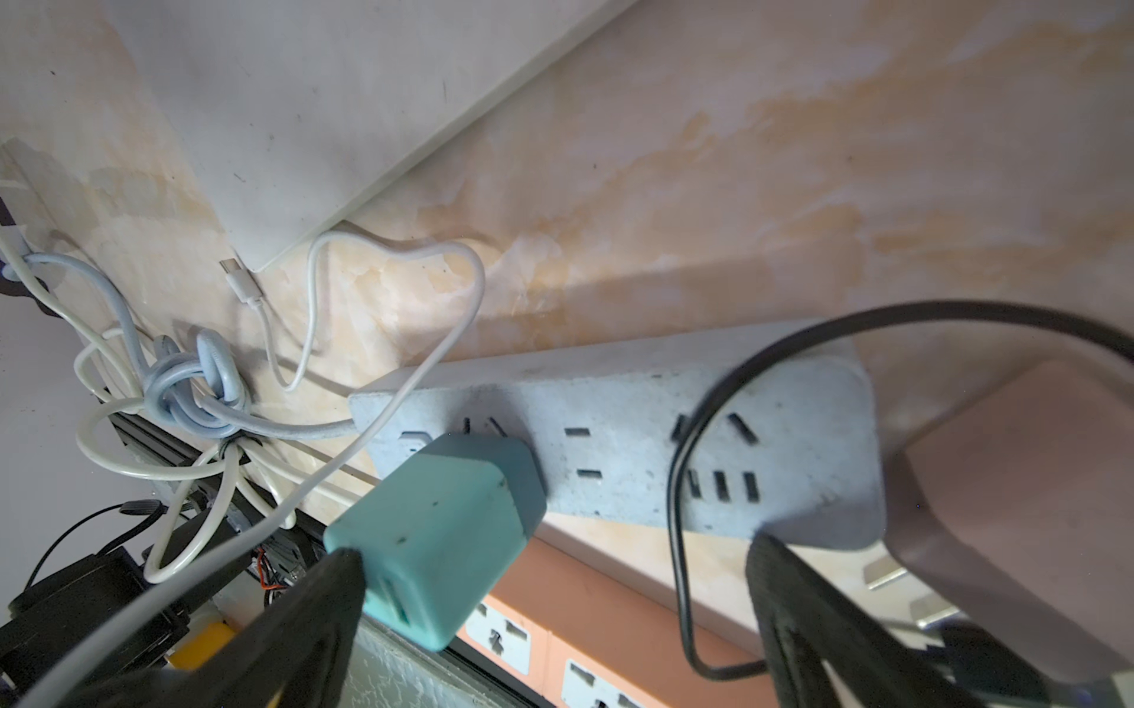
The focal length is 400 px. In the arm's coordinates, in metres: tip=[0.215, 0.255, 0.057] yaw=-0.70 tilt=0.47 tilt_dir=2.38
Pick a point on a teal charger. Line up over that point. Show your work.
Teal charger: pixel (439, 529)
Going straight down, the gripper lands at: (597, 500)
Offset right in the picture ≈ -0.027 m
Offset up in the picture ≈ 0.010 m, ignoring height (the point only appears below the landing spot because of the viewpoint)
Picture right, in the arm's axes = (cos(yaw), sin(yaw)) = (cos(-0.70), sin(-0.70)) = (0.765, -0.644)
Picture up, in the arm's axes = (-sin(yaw), cos(yaw)) = (0.644, 0.765)
Move = offset right × picture right + offset up × picture up = -0.027 × (0.765, -0.644) + 0.010 × (0.644, 0.765) = (-0.014, 0.025) m
Target = tip + move = (0.215, 0.255) + (-0.014, 0.025) = (0.201, 0.280) m
Distance to move = √((-0.014)² + 0.025²) = 0.029 m
Lined up before the move (within 0.02 m)? 0.029 ≥ 0.02, so no
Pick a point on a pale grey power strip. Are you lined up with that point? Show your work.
Pale grey power strip: pixel (785, 468)
Going straight down, the gripper lands at: (597, 500)
Offset right in the picture ≈ 0.042 m
Offset up in the picture ≈ 0.028 m
Picture right, in the arm's axes = (cos(yaw), sin(yaw)) = (cos(-0.70), sin(-0.70)) = (0.765, -0.644)
Picture up, in the arm's axes = (-sin(yaw), cos(yaw)) = (0.644, 0.765)
Move = offset right × picture right + offset up × picture up = 0.042 × (0.765, -0.644) + 0.028 × (0.644, 0.765) = (0.050, -0.006) m
Target = tip + move = (0.215, 0.255) + (0.050, -0.006) = (0.265, 0.249) m
Distance to move = √(0.050² + (-0.006)²) = 0.050 m
Lined up (within 0.02 m)? 0.050 ≥ 0.02, so no
